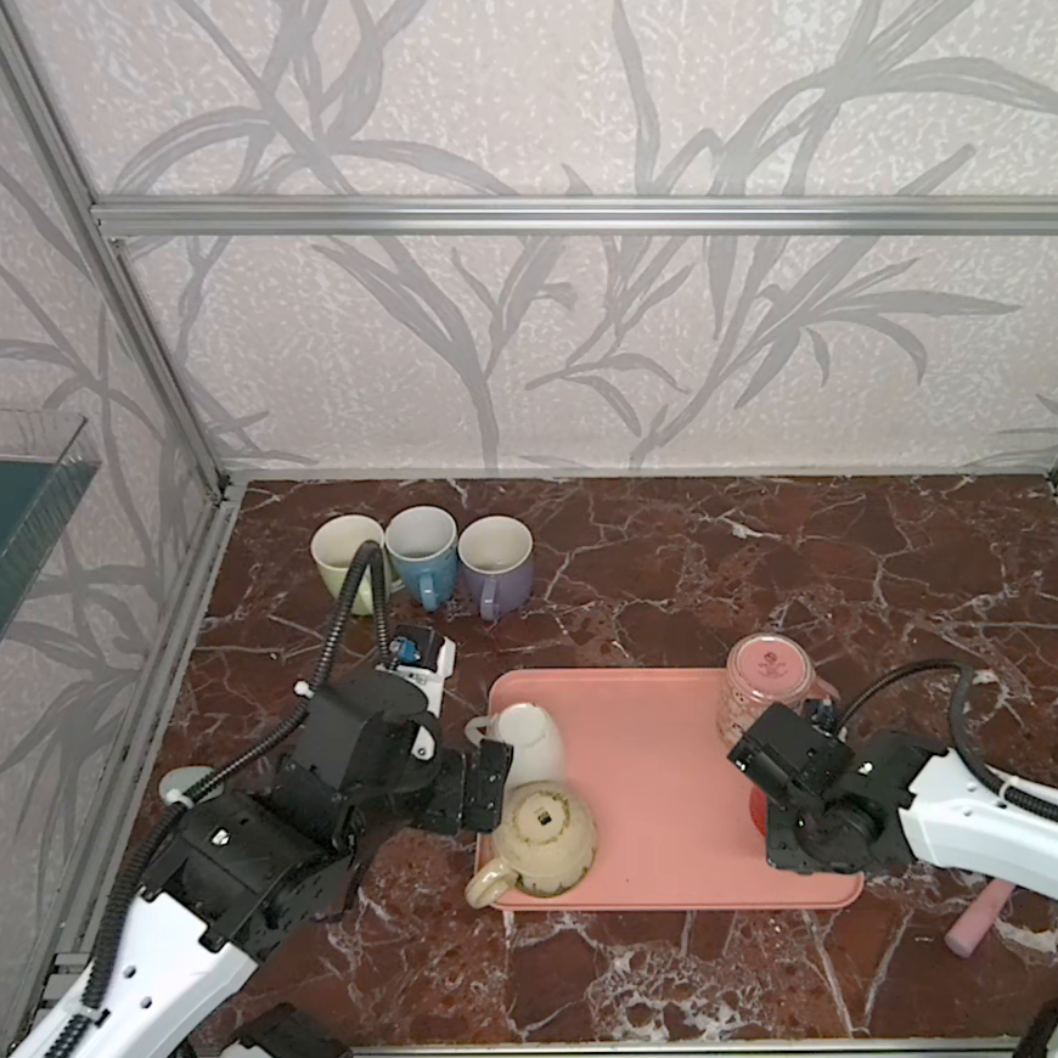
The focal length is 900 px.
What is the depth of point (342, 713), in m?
0.524
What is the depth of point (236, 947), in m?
0.468
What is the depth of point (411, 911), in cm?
86.7
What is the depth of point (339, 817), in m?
0.525
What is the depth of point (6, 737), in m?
0.866
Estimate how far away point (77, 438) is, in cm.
76.2
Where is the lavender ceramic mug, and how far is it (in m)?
(499, 552), 1.085 m
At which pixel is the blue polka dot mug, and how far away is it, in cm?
(421, 539), 107.7 cm
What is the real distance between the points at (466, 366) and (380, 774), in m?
0.708
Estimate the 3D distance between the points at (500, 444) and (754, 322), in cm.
38.4
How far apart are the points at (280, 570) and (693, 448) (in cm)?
57.7
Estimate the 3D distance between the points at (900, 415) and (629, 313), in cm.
40.7
